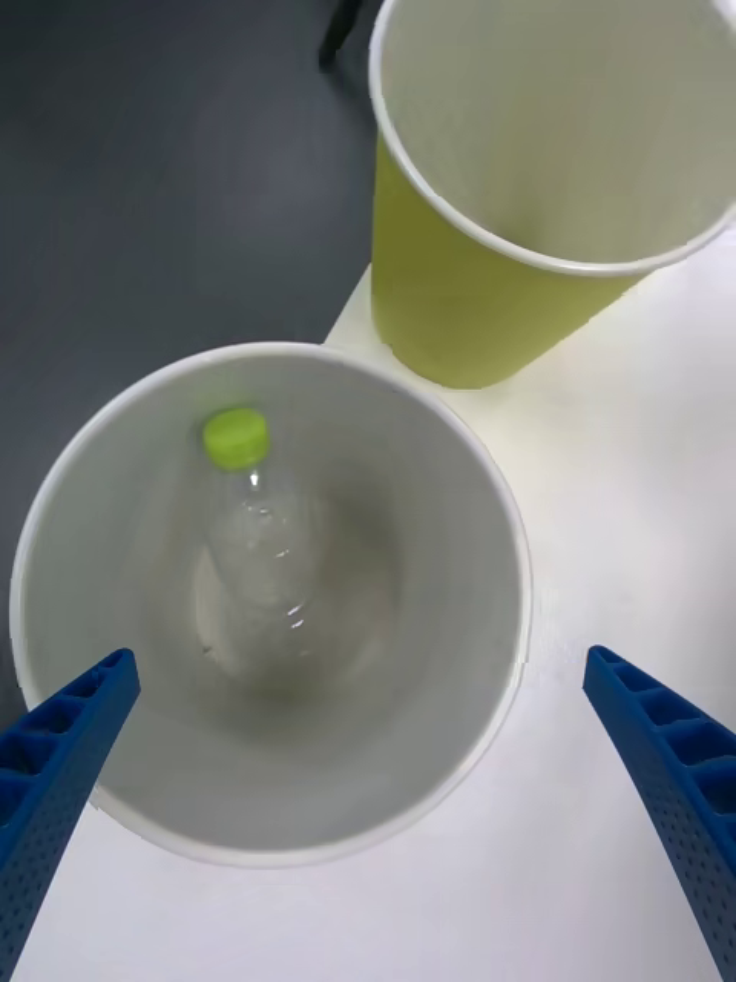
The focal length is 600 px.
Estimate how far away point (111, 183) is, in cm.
132.6
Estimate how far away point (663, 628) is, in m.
0.493
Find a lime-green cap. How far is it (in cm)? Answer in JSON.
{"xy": [230, 438], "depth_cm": 28.9}
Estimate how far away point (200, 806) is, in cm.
24.6
